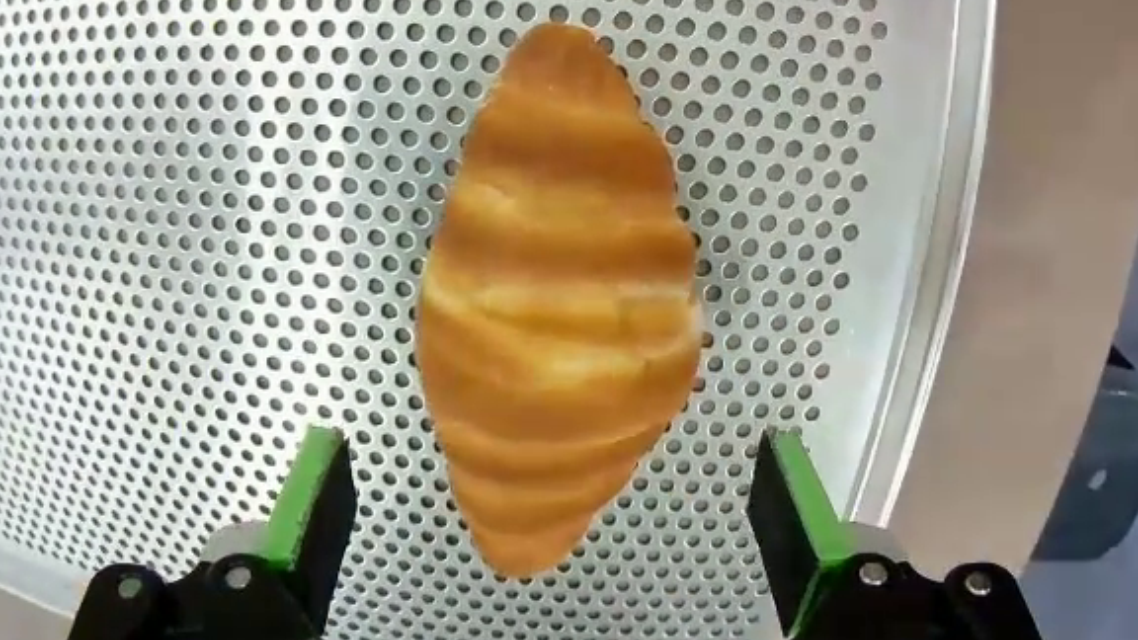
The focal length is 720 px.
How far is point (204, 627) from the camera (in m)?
0.078
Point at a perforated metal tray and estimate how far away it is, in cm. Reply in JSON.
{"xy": [155, 153], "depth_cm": 19.0}
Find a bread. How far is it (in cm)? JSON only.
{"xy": [560, 332], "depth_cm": 14.9}
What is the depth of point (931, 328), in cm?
18.8
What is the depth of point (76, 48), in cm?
18.3
